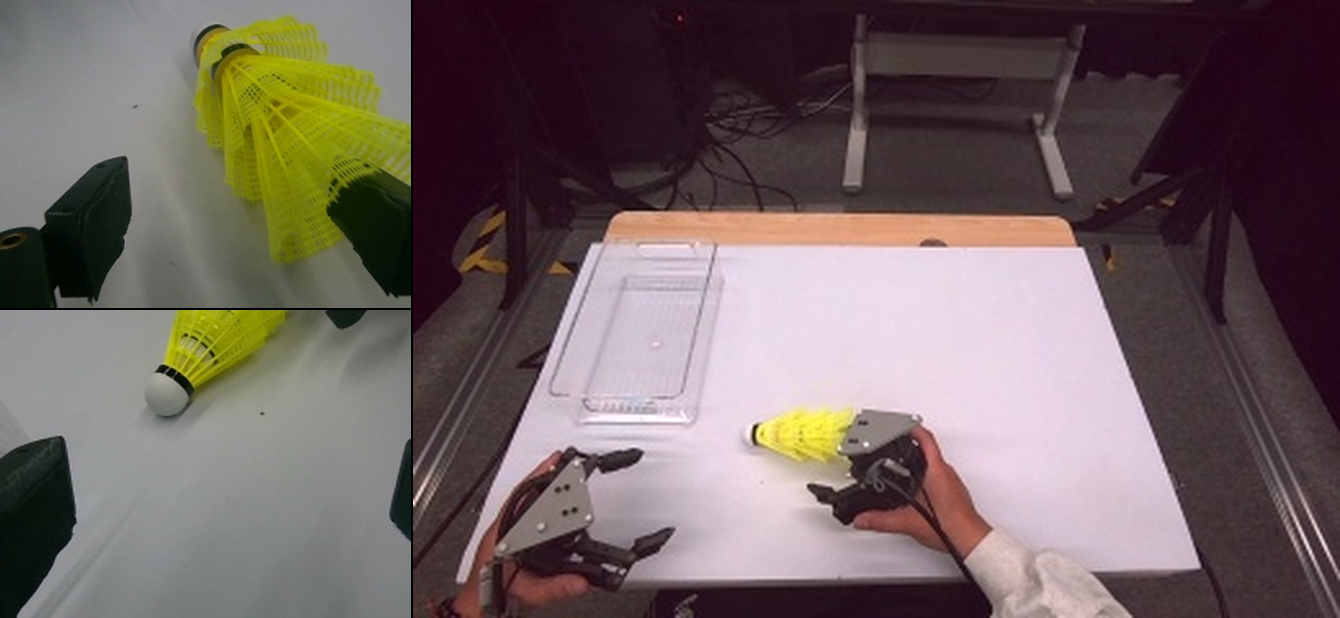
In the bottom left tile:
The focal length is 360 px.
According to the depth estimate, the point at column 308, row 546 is 158 millimeters from the camera.
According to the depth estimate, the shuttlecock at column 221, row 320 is 219 millimeters from the camera.
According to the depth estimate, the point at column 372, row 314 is 263 millimeters from the camera.
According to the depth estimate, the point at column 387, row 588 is 140 millimeters from the camera.
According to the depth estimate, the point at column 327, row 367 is 233 millimeters from the camera.
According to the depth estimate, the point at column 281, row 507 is 172 millimeters from the camera.
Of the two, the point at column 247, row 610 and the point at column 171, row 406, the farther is the point at column 171, row 406.
